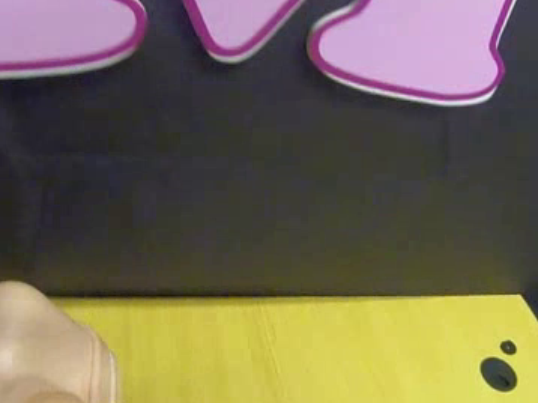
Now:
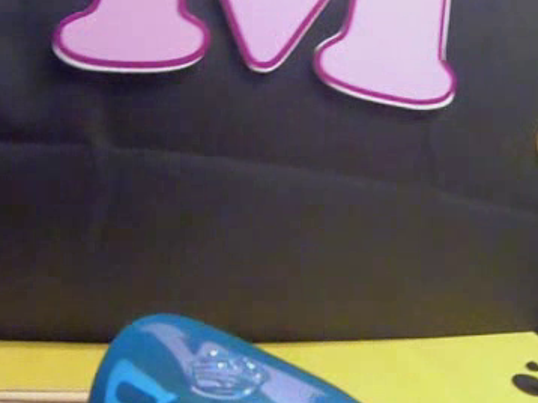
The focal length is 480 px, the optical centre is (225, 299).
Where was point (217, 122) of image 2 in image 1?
[166, 122]
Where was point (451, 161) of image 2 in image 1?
[470, 156]
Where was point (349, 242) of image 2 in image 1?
[327, 235]
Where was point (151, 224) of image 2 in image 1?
[91, 228]
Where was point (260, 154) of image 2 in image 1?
[223, 155]
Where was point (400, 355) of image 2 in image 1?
[374, 322]
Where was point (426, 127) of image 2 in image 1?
[448, 122]
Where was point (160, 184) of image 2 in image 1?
[96, 191]
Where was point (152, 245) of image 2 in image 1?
[95, 246]
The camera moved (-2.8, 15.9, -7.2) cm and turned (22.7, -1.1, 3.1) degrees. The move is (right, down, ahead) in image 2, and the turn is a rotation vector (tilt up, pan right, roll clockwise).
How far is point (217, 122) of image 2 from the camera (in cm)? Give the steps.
Match in image 1: (166, 122)
Lens distortion: too large to triangulate
Estimated depth ≈ 36.8 cm
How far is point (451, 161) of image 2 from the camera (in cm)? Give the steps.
Match in image 1: (470, 156)
Lens distortion: too large to triangulate
Estimated depth ≈ 43.4 cm
